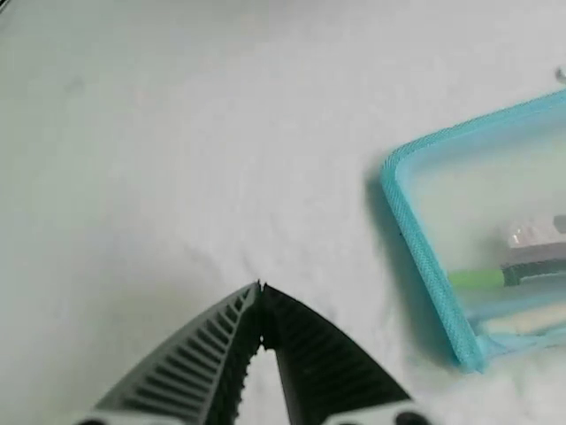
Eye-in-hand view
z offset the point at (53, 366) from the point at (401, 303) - 3.0 cm
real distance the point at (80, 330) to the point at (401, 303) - 17.9 cm
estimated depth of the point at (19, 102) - 33.9 cm
